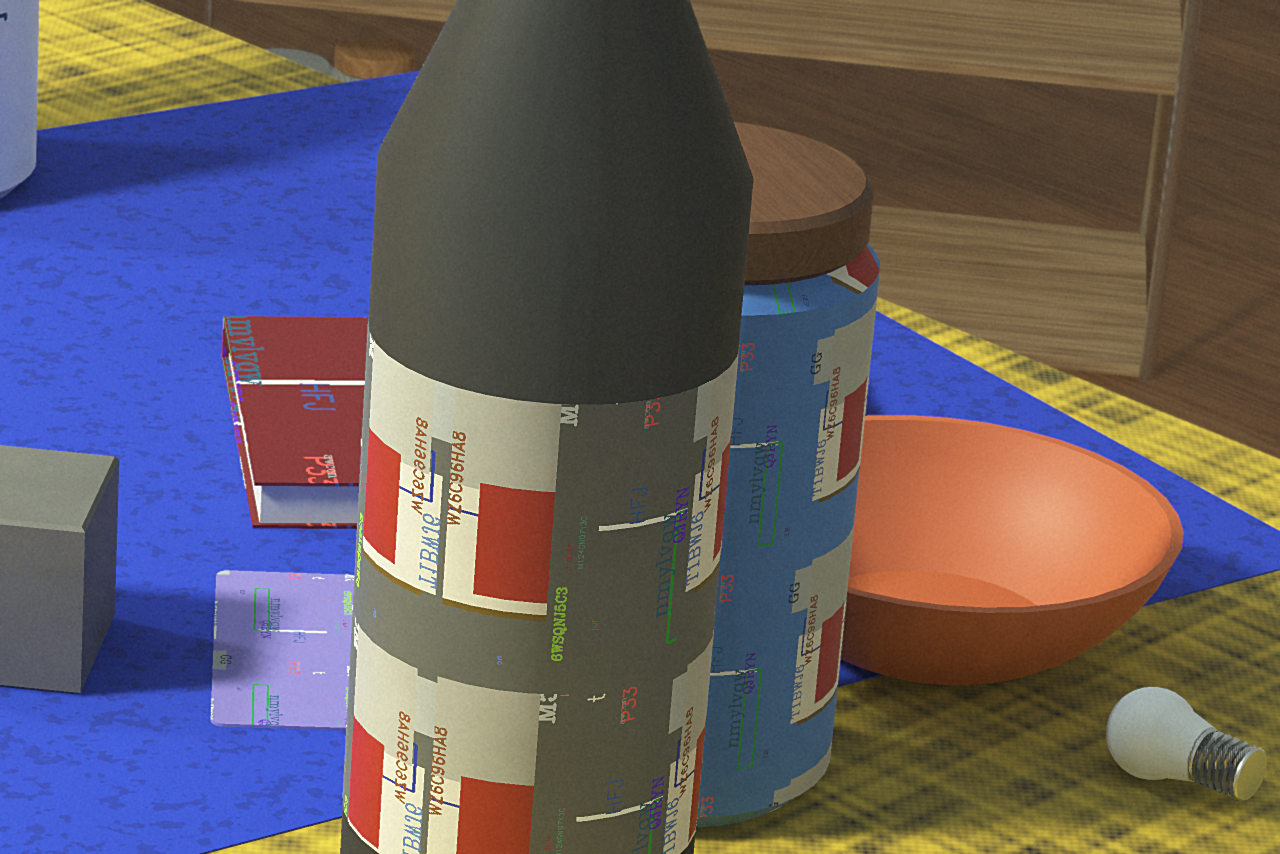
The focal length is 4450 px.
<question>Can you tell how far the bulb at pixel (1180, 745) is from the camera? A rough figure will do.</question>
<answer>Approx. 1061 mm.</answer>
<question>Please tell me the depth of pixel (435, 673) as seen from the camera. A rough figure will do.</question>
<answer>Approx. 906 mm.</answer>
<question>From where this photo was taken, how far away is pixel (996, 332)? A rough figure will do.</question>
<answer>Approx. 3131 mm.</answer>
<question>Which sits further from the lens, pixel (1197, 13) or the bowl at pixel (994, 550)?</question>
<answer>Pixel (1197, 13).</answer>
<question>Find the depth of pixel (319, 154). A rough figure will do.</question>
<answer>Approx. 1438 mm.</answer>
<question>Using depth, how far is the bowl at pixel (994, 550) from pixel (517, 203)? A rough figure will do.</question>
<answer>Approx. 334 mm.</answer>
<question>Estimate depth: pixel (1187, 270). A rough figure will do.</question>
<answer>Approx. 3295 mm.</answer>
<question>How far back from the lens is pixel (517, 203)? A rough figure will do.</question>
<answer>Approx. 864 mm.</answer>
